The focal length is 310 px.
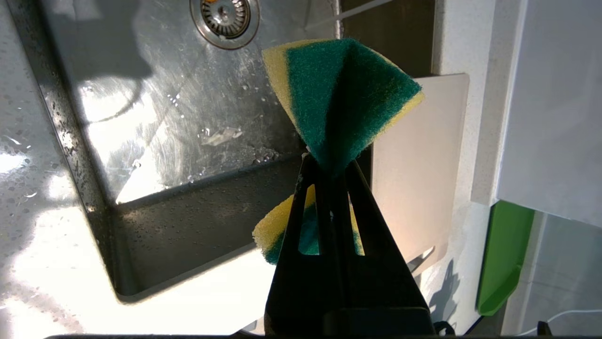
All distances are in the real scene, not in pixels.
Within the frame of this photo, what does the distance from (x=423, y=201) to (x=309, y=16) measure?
402 mm

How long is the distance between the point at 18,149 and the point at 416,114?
0.47m

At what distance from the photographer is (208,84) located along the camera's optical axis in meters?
0.49

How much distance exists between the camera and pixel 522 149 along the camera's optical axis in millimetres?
580

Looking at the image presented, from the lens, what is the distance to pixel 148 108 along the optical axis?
44.8 cm

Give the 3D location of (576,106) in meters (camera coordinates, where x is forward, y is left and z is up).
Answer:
(0.501, -0.449, 0.109)

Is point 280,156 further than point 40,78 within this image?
Yes

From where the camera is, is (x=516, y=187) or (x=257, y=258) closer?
(x=257, y=258)

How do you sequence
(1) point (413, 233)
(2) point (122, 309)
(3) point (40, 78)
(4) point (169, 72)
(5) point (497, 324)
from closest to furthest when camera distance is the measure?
(3) point (40, 78) → (2) point (122, 309) → (4) point (169, 72) → (1) point (413, 233) → (5) point (497, 324)

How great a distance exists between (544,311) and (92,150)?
52.52 inches

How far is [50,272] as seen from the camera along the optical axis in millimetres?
242

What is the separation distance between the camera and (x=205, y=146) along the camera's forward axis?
51.1cm

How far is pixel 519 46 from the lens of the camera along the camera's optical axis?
1.755 ft

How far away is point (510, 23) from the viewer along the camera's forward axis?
1.726 feet

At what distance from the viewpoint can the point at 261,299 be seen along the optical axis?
0.37 meters

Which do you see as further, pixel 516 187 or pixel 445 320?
pixel 445 320

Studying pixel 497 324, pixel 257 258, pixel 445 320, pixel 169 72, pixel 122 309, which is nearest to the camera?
pixel 122 309

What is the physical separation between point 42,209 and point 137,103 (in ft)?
0.81

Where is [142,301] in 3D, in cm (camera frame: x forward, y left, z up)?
(29.2, 15.2, -12.2)

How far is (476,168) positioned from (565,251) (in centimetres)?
54.9

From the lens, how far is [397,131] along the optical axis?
0.46 m

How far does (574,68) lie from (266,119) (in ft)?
1.68

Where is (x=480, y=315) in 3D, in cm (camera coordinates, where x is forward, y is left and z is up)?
(90.8, -53.2, -42.2)
